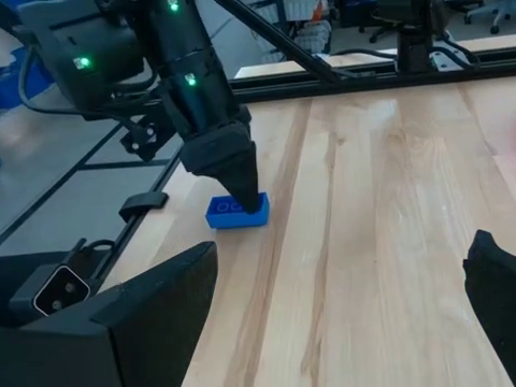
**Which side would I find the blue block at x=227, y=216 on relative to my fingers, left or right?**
Left

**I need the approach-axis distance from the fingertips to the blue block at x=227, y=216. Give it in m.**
0.240 metres

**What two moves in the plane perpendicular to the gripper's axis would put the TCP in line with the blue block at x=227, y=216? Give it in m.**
0.092 metres to the left, 0.094 metres down

